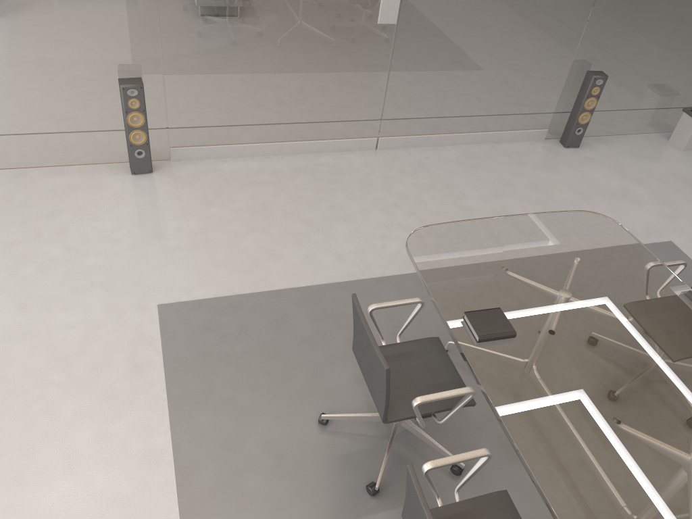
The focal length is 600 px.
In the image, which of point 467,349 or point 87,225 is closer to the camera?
point 467,349

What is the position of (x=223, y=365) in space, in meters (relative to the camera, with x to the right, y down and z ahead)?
(-0.66, 0.57, 3.20)

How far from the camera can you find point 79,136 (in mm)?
4328

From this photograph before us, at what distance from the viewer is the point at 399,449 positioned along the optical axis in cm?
294

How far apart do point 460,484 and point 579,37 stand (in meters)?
4.15

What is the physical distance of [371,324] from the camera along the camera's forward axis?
11.7ft

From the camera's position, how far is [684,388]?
2.49m

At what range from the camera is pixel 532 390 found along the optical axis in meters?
2.38

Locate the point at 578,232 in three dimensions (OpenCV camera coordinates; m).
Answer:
(1.27, -0.15, 3.28)

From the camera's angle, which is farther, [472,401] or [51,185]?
[51,185]

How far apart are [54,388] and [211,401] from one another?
0.77 meters

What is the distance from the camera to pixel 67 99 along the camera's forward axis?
4139 mm

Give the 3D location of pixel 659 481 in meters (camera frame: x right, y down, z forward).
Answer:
(1.12, 0.79, 2.14)

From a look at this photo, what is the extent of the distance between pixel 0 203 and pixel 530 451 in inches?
145

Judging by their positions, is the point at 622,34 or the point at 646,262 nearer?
the point at 646,262

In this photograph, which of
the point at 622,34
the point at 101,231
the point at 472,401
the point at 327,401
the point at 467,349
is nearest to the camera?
the point at 467,349

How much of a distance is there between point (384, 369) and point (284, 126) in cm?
295

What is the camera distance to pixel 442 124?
5.21 metres

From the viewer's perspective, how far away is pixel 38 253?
12.2ft

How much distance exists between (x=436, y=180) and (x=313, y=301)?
180 centimetres

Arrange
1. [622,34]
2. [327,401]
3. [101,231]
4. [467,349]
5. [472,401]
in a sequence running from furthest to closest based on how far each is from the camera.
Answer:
[622,34], [101,231], [327,401], [472,401], [467,349]

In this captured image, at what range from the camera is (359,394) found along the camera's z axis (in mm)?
3160

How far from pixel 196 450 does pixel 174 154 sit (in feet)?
8.43
